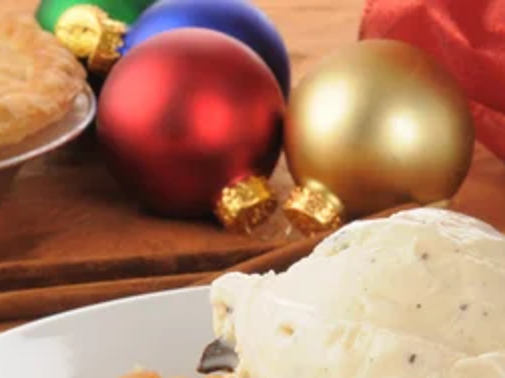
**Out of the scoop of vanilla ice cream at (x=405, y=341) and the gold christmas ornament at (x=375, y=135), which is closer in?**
the scoop of vanilla ice cream

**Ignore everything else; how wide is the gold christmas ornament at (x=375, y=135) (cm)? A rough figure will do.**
around 5 cm

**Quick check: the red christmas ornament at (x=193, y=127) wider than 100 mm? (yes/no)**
no

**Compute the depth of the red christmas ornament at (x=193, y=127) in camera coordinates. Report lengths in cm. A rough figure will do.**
around 62 cm

